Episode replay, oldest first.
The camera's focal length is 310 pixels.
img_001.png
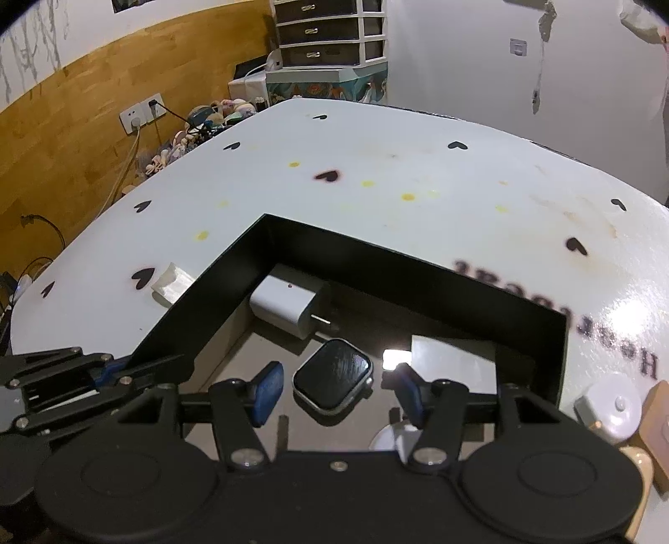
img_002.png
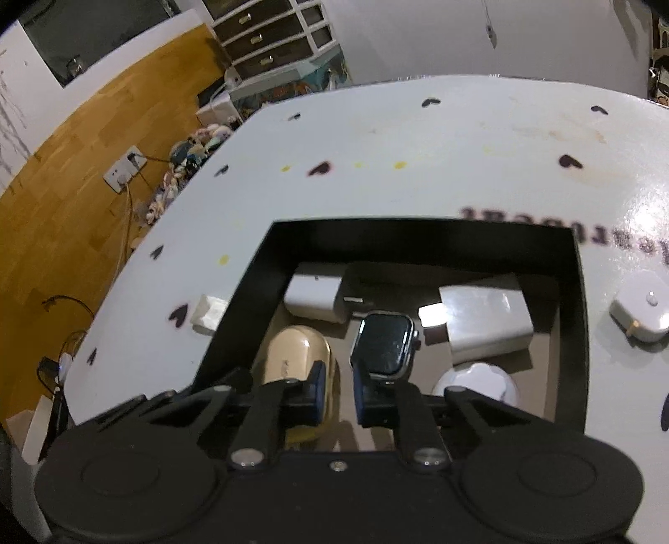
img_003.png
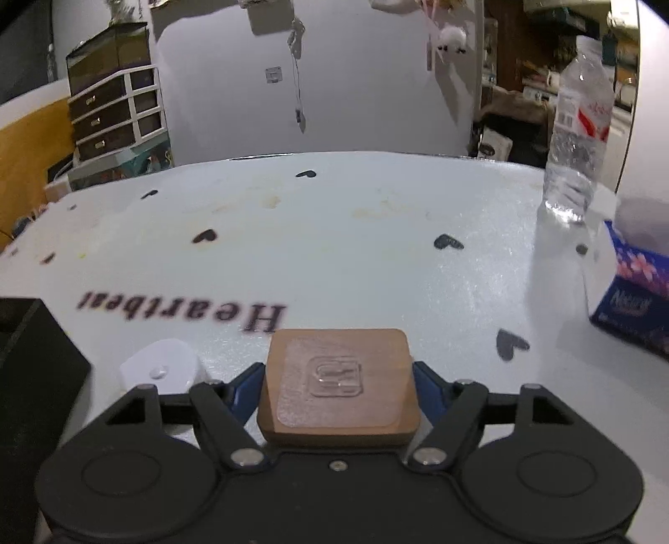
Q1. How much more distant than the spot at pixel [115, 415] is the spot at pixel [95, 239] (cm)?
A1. 26.0 cm.

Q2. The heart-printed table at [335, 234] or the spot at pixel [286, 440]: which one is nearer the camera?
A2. The spot at pixel [286, 440].

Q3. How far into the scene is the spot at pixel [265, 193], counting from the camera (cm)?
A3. 36.3 cm.

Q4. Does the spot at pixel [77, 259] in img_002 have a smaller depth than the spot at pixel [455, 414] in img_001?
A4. No.

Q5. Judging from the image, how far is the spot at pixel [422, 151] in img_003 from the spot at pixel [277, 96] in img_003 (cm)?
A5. 53.8 cm.

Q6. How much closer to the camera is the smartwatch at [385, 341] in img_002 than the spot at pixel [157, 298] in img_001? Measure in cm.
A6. 5.8 cm.

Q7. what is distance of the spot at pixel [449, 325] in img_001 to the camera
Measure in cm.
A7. 18.5 cm.

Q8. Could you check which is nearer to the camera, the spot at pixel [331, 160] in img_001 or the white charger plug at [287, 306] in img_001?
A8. The white charger plug at [287, 306] in img_001.

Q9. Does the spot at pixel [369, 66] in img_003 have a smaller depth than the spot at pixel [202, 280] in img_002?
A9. No.

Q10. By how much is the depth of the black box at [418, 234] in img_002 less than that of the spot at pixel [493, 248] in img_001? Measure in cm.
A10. 7.7 cm.

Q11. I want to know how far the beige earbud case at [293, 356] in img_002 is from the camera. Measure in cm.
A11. 18.4 cm.

